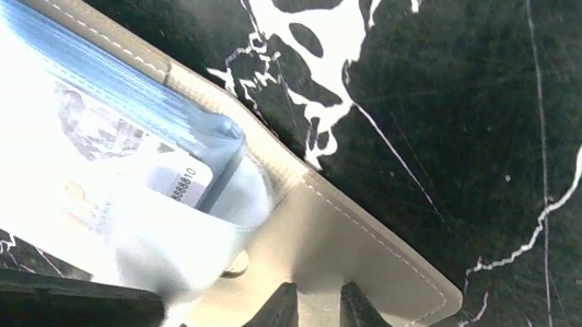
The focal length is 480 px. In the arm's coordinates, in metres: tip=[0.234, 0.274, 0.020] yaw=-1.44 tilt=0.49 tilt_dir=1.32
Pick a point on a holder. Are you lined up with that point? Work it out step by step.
Holder: pixel (374, 263)
Going straight down, the gripper lands at: (324, 279)
Offset right in the image: about 0.016 m
Offset up in the image: about 0.013 m
Image right, in the arm's axes = (cos(yaw), sin(yaw)) = (cos(-1.44), sin(-1.44)) = (0.130, -0.991)
Image up, in the arm's axes = (-sin(yaw), cos(yaw)) = (0.991, 0.130)
Move = offset right * image right + offset up * image up = 0.016 * (0.130, -0.991) + 0.013 * (0.991, 0.130) = (0.015, -0.014) m
Target = tip + move = (0.234, 0.274) + (0.015, -0.014) = (0.249, 0.260) m
Distance to move = sqrt(0.015^2 + (-0.014)^2) = 0.021 m
Lined up (within 0.02 m)? 0.021 >= 0.02, so no
